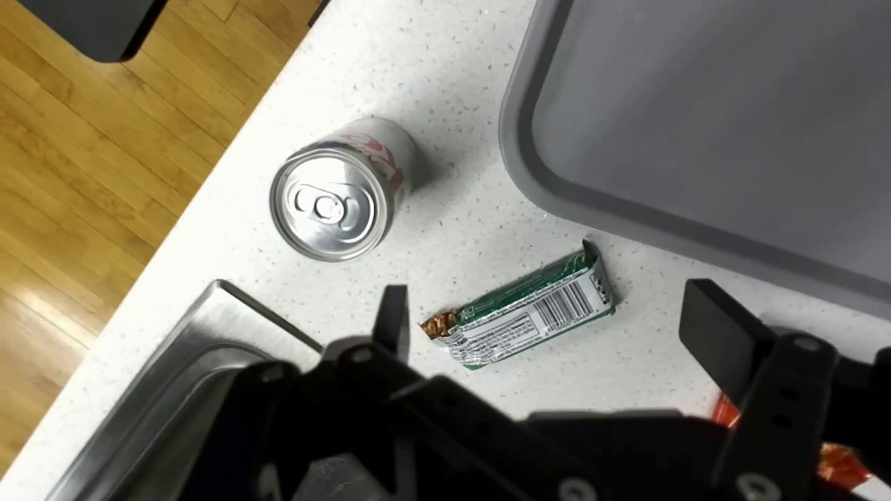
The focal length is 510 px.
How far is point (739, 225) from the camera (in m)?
0.319
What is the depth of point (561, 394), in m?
0.376
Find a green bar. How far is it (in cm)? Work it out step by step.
Pixel: (530, 313)
Edge pixels: (449, 352), (606, 271)
Apparent size = √((606 − 449)² + (352 − 271)²) = 177 px
Real size ≈ 12.0 cm
Distance from the camera = focal length × real size ÷ apparent size = 510 × 12.0 ÷ 177 = 34.6 cm
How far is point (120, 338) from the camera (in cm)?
39.0
